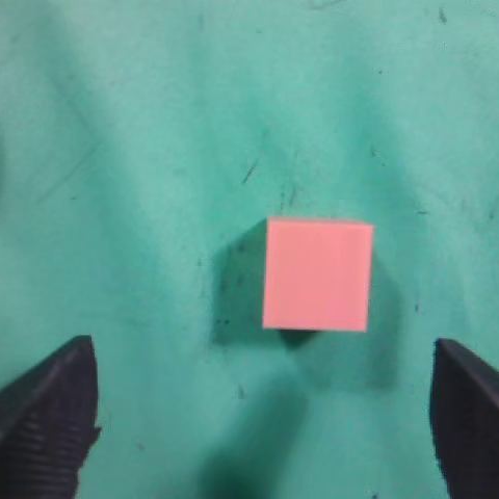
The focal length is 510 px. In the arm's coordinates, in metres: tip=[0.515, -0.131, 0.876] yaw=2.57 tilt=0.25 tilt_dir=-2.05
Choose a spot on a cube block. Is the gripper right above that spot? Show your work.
Cube block: pixel (317, 274)
Going straight down, the gripper lands at: (261, 299)
Offset right in the image ≈ 0.017 m
Offset up in the image ≈ 0.007 m
Image right, in the arm's axes = (cos(yaw), sin(yaw)) = (cos(2.57), sin(2.57)) = (-0.841, 0.541)
Image up, in the arm's axes = (-sin(yaw), cos(yaw)) = (-0.541, -0.841)
Move = offset right · image right + offset up · image up = 0.017 · (-0.841, 0.541) + 0.007 · (-0.541, -0.841) = (-0.018, 0.003) m
Goal = tip + move = (0.515, -0.131) + (-0.018, 0.003) = (0.497, -0.128) m
Length of the move = √((-0.018)² + 0.003²) = 0.018 m
Lined up (within 0.02 m)? 0.018 < 0.02, so yes
